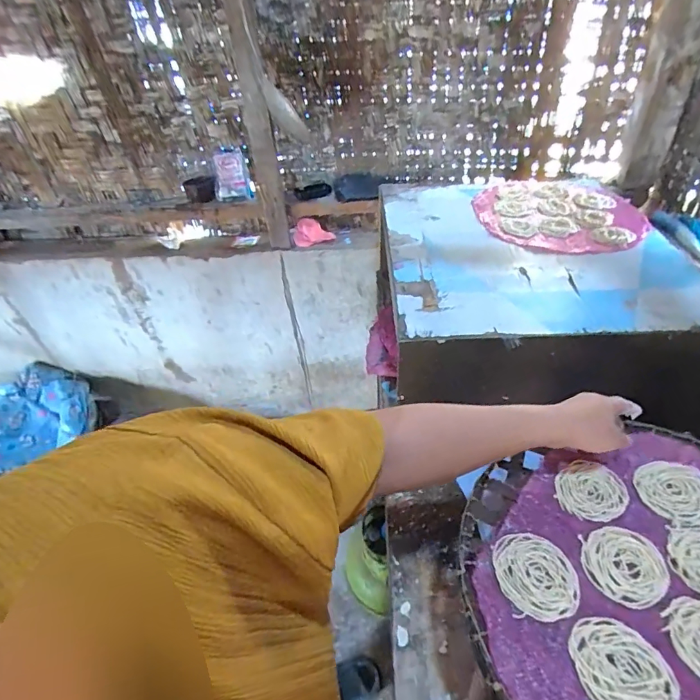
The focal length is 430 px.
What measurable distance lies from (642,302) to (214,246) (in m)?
1.141

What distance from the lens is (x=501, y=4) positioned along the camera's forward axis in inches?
40.92

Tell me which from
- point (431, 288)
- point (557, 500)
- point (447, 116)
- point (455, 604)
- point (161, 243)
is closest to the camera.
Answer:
point (557, 500)

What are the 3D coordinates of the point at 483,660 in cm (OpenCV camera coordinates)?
(11.2, 26.0, 36.2)

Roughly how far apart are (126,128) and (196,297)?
508 millimetres

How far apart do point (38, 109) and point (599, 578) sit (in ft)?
5.209

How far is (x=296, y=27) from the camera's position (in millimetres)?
1065

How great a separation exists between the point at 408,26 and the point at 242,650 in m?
1.299

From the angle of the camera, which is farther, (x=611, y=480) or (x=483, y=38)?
(x=483, y=38)

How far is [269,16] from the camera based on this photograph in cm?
110.6

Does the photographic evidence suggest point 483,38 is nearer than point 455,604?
No

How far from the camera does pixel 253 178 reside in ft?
4.126

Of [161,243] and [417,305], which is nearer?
[417,305]

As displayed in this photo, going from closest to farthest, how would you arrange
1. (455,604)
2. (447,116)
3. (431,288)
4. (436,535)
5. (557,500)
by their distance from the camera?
(557,500) → (455,604) → (436,535) → (431,288) → (447,116)

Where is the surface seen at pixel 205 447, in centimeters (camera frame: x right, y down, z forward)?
(-8.0, 5.4, 23.9)

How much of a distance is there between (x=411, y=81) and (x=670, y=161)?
2.317 ft

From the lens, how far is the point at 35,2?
40.02 inches

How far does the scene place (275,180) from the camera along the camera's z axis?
47.11 inches

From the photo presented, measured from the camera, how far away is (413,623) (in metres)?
0.570

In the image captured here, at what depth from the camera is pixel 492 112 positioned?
3.893 ft

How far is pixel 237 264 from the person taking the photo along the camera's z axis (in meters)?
1.344

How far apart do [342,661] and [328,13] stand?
1.632 meters

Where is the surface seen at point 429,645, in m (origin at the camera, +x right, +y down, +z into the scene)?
(0.102, 0.377, 0.552)
